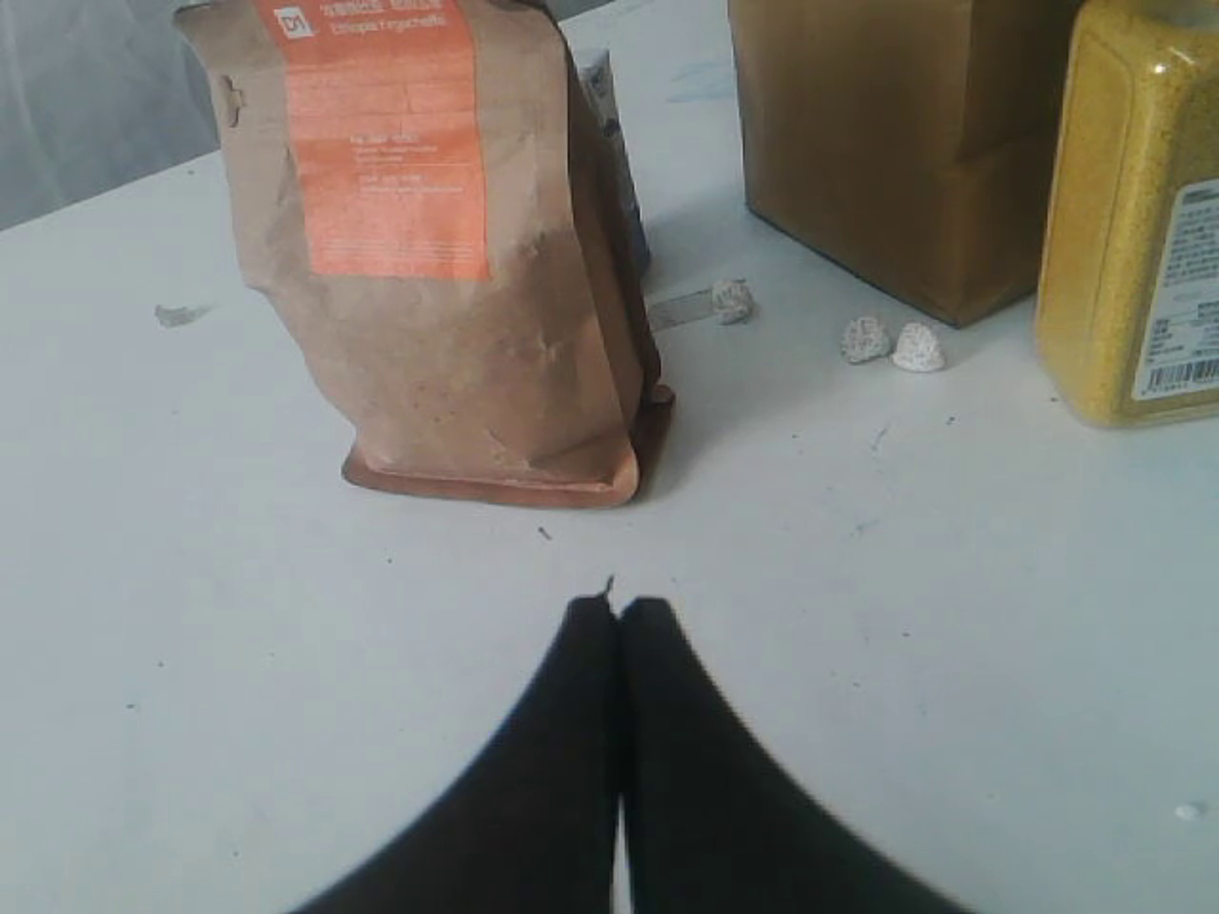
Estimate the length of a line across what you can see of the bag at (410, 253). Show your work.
Actual size ≈ 11.4 cm
Endpoints: (264, 292), (617, 199)
Size in pixels = √((617 - 264)² + (292 - 199)²) = 365 px
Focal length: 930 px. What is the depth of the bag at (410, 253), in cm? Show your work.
Depth = focal length · actual size / size in pixels = 930 · 11.4 / 365 = 29.0 cm
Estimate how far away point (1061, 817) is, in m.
0.22
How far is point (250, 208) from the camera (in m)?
0.28
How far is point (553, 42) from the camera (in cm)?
24.2
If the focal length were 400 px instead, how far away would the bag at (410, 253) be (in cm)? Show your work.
Depth = focal length · actual size / size in pixels = 400 · 11.4 / 365 = 12.5 cm
